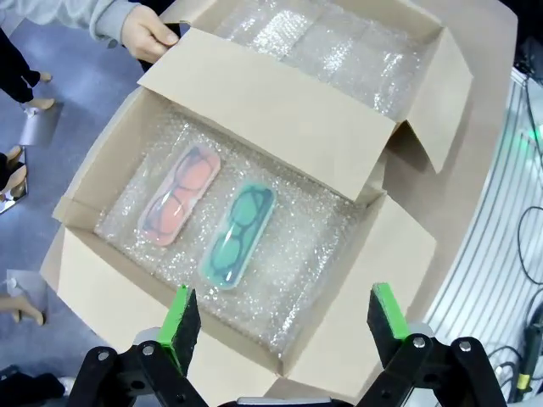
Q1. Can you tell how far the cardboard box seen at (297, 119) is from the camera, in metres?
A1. 0.398 meters, roughly.

